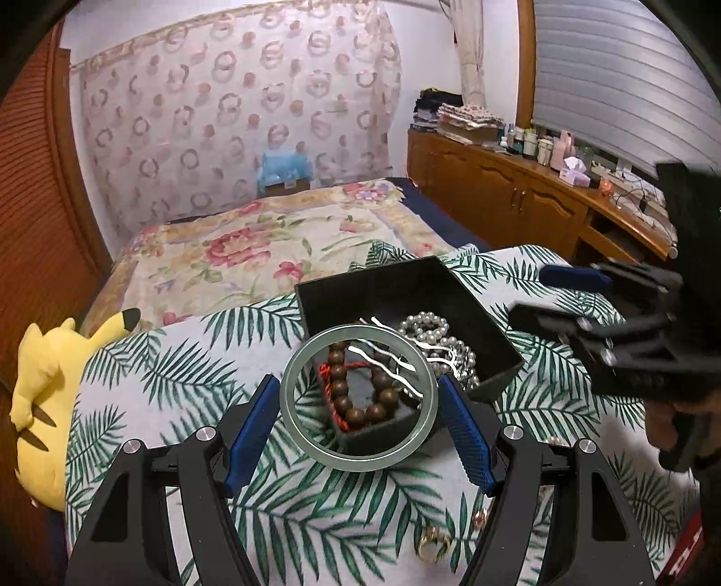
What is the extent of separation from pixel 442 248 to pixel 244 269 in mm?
658

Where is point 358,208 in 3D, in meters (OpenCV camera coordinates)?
(-0.007, -0.431, 1.158)

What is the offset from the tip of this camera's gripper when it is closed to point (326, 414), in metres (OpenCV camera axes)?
(-0.026, 0.046, 0.065)

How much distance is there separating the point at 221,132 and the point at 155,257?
1.09m

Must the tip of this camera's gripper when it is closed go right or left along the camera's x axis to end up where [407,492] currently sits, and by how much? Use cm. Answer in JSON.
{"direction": "right", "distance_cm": 3.1}

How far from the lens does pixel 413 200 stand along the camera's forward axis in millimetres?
1219

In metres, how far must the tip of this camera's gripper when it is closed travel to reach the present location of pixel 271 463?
0.10

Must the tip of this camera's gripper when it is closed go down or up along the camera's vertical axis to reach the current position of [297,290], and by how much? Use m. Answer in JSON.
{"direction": "up", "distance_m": 0.047}

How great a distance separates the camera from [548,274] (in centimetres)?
17.6

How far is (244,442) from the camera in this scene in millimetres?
74

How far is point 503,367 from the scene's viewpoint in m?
0.18

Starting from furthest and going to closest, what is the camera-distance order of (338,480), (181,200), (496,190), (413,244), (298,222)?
(181,200)
(496,190)
(298,222)
(413,244)
(338,480)

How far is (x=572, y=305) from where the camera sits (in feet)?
0.91

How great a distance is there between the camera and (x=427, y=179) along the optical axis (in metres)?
1.89

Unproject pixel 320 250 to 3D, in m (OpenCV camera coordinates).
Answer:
(-0.132, -0.186, 0.901)

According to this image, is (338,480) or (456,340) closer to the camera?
(338,480)

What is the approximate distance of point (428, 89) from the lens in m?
1.54

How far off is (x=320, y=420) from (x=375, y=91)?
2112mm

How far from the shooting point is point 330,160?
181.7 centimetres

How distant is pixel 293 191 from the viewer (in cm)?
163.5

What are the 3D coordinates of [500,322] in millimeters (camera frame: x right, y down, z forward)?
(144, 17, 260)

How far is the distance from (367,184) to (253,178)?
0.92m

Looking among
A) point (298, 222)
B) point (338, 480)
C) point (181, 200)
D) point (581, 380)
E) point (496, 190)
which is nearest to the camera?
point (338, 480)

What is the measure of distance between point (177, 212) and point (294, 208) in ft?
3.77

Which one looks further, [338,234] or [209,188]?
[209,188]

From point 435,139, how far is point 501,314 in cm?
183.9

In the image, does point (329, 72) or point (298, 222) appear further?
point (329, 72)
